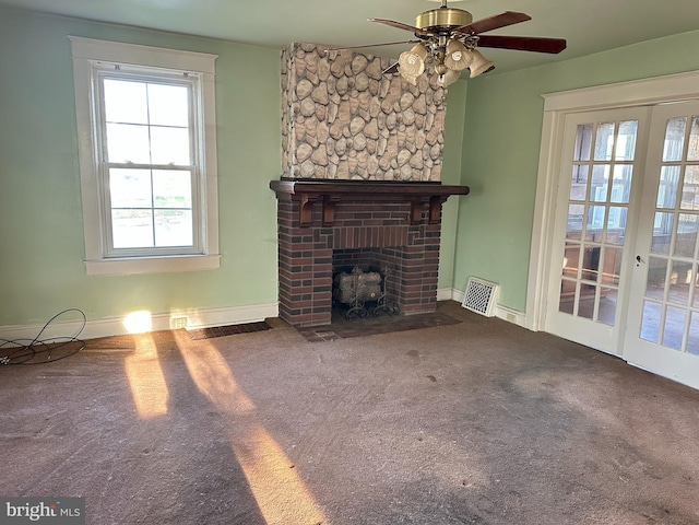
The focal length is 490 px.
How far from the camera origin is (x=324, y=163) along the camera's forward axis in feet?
14.6

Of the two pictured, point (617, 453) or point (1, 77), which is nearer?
point (617, 453)

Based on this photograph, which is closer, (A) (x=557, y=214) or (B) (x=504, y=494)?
(B) (x=504, y=494)

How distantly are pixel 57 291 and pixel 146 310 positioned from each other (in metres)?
0.70

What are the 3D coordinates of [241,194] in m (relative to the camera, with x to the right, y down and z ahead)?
(-0.99, -0.63, 4.48)

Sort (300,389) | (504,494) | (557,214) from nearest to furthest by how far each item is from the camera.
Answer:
(504,494) < (300,389) < (557,214)

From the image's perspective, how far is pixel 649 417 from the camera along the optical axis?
3.04 metres

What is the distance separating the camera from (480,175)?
208 inches

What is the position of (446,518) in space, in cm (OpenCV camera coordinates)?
(42, 110, 209)

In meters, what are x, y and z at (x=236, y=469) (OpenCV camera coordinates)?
(-0.56, 1.02, 2.38)

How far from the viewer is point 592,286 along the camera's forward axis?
4258 millimetres

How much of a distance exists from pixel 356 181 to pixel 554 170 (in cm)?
182

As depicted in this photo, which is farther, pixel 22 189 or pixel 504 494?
pixel 22 189

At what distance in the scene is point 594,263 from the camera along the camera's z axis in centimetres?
423

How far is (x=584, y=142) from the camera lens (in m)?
4.23

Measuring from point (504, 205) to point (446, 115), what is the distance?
3.87ft

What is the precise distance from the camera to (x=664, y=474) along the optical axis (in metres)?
2.45

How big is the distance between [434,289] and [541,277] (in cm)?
109

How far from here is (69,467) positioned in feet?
7.72

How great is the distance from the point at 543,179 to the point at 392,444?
3.03m

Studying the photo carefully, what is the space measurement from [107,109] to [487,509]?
3.90 m

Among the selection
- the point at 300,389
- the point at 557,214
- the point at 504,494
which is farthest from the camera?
the point at 557,214

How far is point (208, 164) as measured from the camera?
4281 mm
